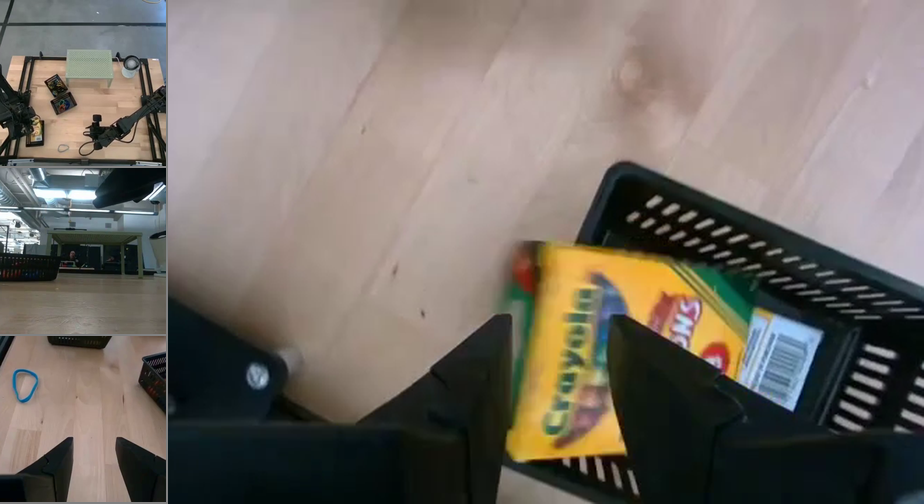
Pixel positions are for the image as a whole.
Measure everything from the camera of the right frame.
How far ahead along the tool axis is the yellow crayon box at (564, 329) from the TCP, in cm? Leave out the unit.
4.6
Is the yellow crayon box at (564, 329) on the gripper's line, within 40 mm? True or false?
true
